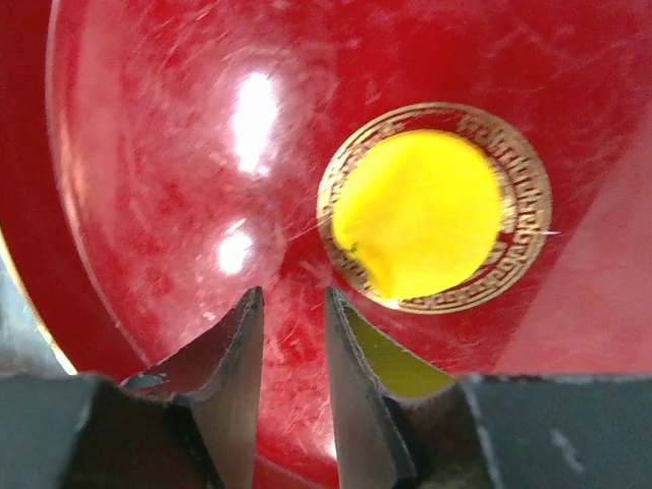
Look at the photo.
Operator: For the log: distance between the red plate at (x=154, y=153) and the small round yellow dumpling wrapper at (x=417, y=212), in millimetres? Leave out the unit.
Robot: 94
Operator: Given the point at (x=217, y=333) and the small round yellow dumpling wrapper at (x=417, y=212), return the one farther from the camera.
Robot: small round yellow dumpling wrapper at (x=417, y=212)
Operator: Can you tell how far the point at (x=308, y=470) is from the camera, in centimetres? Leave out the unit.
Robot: 20.1
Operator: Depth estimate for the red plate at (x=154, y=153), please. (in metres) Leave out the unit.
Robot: 0.154
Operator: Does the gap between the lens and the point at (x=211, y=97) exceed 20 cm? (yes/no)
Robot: No.
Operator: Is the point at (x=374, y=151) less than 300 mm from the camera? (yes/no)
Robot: Yes.
